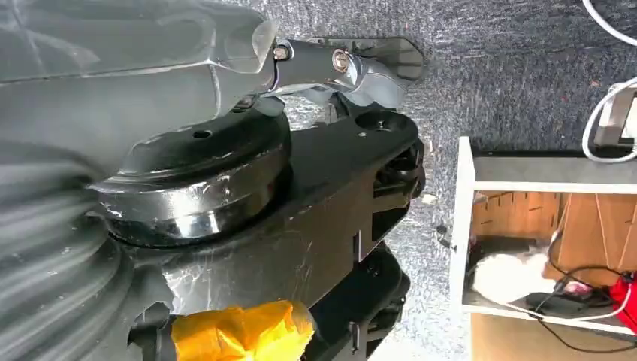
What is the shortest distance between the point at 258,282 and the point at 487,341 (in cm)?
71.7

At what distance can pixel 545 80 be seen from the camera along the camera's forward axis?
21.92 inches

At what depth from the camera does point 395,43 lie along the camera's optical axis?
0.582 metres

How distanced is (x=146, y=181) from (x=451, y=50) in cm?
57.5

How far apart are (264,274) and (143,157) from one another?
0.299ft

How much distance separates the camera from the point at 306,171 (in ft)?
0.734

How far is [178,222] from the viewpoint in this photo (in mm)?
158

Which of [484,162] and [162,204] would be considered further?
[484,162]

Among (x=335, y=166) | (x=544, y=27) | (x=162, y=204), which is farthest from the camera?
(x=544, y=27)

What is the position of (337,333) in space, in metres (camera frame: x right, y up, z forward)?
(0.011, -0.150, 0.328)

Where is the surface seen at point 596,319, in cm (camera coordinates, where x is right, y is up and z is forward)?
(53.0, -26.1, 63.0)

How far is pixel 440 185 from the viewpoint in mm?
699

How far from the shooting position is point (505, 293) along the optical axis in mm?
679

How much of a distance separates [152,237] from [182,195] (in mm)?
34

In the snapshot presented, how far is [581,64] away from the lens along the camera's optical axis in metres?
0.533

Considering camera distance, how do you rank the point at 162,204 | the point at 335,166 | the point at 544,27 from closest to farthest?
the point at 162,204 < the point at 335,166 < the point at 544,27

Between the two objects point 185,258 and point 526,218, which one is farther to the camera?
point 526,218

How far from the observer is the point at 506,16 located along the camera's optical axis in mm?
528

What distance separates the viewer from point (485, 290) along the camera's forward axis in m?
0.690

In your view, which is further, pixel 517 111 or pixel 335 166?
pixel 517 111

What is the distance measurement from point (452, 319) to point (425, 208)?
359mm

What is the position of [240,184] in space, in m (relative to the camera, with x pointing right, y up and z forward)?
(-0.043, 0.001, 0.162)

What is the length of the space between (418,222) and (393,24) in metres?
0.426
